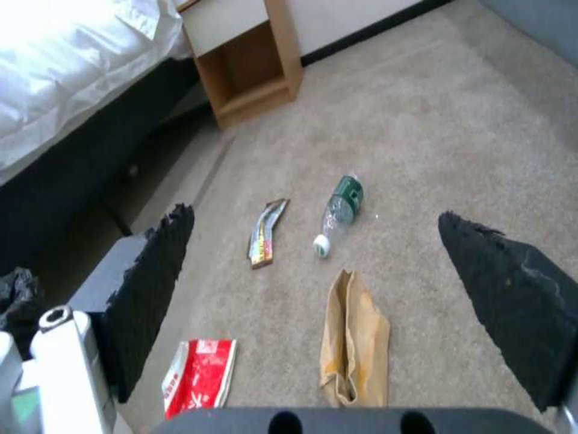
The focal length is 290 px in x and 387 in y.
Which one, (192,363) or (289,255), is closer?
(192,363)

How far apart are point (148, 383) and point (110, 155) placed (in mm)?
622

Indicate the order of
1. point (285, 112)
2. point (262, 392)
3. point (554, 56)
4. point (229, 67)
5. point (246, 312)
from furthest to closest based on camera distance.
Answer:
point (229, 67) > point (285, 112) > point (554, 56) > point (246, 312) > point (262, 392)

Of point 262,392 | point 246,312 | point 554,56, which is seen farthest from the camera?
point 554,56

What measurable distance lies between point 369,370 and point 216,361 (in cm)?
26.6

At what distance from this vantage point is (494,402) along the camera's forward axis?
1.117ft

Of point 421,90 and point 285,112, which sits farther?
point 285,112

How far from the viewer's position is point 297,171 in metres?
0.882

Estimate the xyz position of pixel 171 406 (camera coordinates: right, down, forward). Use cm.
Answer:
(-18.0, 21.5, 44.1)

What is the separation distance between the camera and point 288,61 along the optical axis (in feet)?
4.373

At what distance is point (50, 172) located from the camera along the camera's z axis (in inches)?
29.73

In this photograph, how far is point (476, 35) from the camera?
1039 millimetres

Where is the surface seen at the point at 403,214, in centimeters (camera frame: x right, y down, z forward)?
(23.0, -0.6, 59.6)

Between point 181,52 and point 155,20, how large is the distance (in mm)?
238

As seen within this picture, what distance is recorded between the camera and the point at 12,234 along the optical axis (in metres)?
0.662

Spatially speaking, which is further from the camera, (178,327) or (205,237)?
(205,237)

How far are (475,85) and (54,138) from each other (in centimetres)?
113.6

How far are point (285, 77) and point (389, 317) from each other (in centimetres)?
102.1

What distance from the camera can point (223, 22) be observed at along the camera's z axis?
121.9 centimetres

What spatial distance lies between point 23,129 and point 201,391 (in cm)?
62.8

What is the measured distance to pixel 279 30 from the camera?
4.237 ft

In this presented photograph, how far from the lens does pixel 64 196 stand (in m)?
0.782

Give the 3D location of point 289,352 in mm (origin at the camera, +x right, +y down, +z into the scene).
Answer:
(-2, 169, 490)
